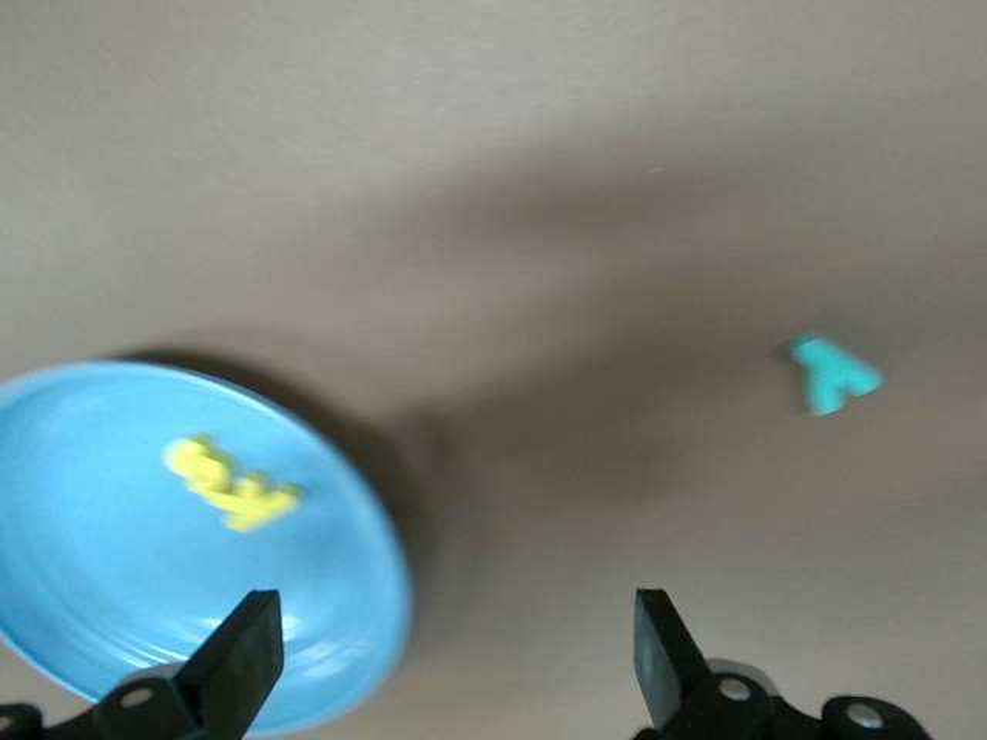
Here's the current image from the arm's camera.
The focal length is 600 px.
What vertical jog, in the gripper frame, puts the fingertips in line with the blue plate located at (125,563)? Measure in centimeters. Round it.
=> 3 cm down
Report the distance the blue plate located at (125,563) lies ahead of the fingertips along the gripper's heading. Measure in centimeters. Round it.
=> approximately 10 cm
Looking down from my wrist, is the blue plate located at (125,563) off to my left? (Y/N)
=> Y
